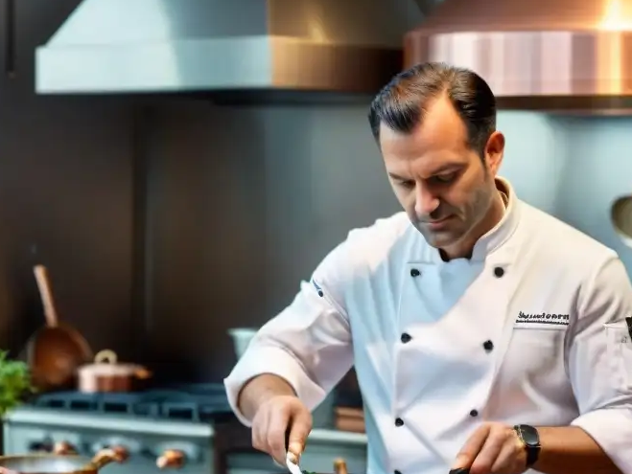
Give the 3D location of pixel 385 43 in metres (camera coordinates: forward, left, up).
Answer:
(4.73, -0.20, 0.57)

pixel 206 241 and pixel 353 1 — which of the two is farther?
pixel 206 241

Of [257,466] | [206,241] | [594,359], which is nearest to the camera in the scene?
[594,359]

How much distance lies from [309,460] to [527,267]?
5.56ft

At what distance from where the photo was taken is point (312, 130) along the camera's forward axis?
17.8 ft

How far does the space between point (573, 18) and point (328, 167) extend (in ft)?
7.36

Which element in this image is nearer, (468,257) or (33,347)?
(468,257)

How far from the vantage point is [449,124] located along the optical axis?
9.52ft

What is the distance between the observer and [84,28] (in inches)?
190

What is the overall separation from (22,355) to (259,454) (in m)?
0.93

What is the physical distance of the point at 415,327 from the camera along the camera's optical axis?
10.7ft

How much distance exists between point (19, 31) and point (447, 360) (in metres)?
2.54

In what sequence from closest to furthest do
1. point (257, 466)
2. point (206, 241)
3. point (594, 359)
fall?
point (594, 359), point (257, 466), point (206, 241)

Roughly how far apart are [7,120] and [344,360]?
2131 millimetres

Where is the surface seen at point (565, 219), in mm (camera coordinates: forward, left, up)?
(4977, -775, 54)

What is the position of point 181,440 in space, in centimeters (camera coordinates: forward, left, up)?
(477, 40, -60)

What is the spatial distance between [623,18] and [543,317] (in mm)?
614

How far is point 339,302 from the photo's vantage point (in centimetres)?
340

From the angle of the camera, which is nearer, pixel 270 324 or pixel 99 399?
pixel 270 324

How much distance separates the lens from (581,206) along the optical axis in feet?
16.3

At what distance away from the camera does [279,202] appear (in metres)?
5.49

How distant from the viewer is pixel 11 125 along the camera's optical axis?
521cm

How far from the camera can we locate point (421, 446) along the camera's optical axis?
127 inches
